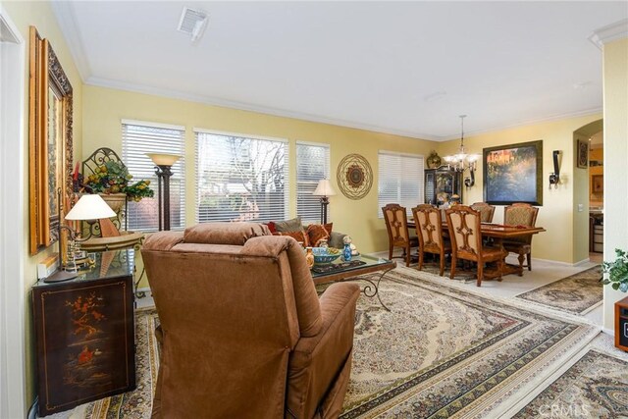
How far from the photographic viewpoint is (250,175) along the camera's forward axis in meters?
4.58

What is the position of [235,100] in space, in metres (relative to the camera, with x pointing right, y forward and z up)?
(-1.14, 4.28, 1.57)

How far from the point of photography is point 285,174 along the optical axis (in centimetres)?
490

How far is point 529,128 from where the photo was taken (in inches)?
215

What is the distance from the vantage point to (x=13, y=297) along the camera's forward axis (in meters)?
1.46

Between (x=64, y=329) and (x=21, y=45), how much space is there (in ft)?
4.96

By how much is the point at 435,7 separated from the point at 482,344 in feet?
8.69

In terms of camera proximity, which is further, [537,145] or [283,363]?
[537,145]

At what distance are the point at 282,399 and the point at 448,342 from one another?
1.79m

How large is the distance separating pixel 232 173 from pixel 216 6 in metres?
2.48

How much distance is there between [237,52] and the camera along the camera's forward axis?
2893 millimetres

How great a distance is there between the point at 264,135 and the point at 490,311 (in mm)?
3782

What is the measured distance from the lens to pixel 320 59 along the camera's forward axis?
3041mm

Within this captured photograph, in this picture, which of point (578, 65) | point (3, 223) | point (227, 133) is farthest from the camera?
point (227, 133)

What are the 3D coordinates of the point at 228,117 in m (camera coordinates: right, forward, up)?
(-1.26, 4.37, 1.36)

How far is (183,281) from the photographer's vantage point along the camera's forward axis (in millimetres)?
1278

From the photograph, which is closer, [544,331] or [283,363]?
[283,363]

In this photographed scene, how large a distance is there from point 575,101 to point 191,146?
5532 millimetres

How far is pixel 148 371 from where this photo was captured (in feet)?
6.88

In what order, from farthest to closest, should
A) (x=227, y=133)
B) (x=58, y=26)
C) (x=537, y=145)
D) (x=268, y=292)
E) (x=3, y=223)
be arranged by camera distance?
1. (x=537, y=145)
2. (x=227, y=133)
3. (x=58, y=26)
4. (x=3, y=223)
5. (x=268, y=292)

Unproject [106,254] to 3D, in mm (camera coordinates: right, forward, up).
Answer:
(-1754, 2512, -382)

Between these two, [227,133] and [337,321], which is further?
[227,133]

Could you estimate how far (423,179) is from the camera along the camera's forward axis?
6.85m
